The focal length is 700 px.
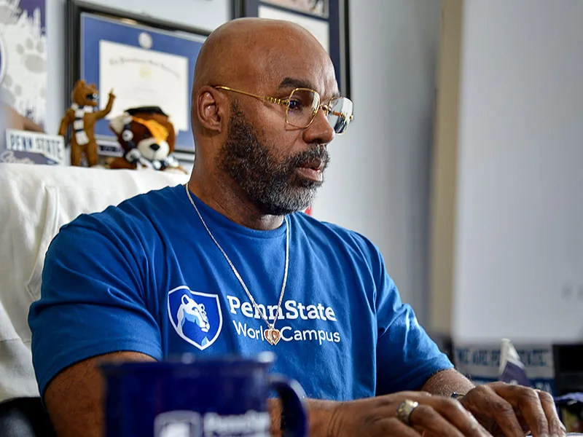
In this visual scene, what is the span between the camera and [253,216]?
1349 mm

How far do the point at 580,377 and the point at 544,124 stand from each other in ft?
4.12

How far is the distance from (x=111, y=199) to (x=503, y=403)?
0.88 metres

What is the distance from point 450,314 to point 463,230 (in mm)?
354

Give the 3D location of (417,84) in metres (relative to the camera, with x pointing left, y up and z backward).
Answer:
(-0.56, 0.60, -3.13)

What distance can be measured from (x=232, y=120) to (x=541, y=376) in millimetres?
1429

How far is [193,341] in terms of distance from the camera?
1.10m

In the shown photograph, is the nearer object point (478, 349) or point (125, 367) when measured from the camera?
point (125, 367)

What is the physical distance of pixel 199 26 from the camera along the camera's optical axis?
2.39m

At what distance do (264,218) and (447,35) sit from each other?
77.9 inches

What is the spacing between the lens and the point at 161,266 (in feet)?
3.76

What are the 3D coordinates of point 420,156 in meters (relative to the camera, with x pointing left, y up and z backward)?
(-0.57, 0.28, -3.12)

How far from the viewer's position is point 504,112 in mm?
2996

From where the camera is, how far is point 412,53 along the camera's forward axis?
3123 mm

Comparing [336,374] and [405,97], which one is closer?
[336,374]

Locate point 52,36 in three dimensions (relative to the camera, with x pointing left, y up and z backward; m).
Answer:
(0.70, 0.54, -2.06)

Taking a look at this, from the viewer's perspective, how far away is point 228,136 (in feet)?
4.51

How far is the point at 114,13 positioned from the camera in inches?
85.4

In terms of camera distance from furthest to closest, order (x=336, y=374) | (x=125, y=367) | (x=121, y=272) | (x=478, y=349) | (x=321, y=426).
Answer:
(x=478, y=349)
(x=336, y=374)
(x=121, y=272)
(x=321, y=426)
(x=125, y=367)

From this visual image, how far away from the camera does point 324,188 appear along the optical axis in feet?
9.02

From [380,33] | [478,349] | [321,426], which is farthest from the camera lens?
[380,33]

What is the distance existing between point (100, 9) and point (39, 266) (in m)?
1.12

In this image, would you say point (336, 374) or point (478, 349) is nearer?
point (336, 374)
